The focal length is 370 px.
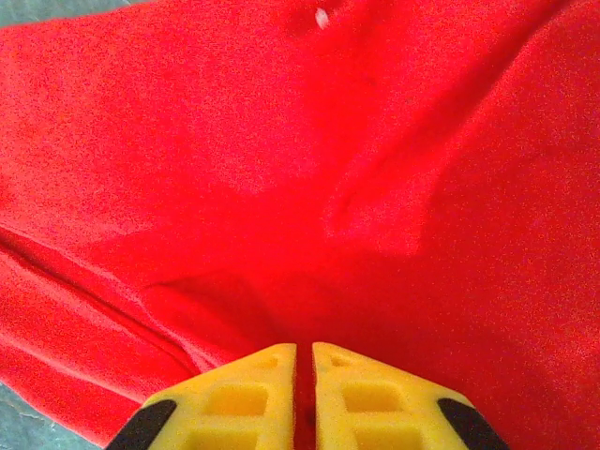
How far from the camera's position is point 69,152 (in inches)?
7.91

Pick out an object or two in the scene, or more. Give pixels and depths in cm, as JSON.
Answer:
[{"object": "red t-shirt", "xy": [282, 169], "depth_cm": 14.9}]

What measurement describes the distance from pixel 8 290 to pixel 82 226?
10.5 centimetres

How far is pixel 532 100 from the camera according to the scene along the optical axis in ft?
0.37

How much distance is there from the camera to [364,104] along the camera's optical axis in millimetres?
136

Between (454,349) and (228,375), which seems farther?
(454,349)

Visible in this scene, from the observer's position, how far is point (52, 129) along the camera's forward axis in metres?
0.21

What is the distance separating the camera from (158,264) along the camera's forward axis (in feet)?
0.60

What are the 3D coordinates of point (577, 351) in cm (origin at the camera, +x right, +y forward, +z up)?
(8.5, 11.3, -4.0)

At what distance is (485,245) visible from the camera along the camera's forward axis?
4.88 inches

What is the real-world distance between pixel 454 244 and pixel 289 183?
67 millimetres

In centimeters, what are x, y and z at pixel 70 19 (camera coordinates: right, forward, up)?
(-12.8, 19.9, 11.1)

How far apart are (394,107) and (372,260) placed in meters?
0.06

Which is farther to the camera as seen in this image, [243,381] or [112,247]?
[112,247]

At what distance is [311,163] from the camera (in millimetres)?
144

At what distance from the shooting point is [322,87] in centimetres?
14.3

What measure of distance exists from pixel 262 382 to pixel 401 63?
0.11 metres
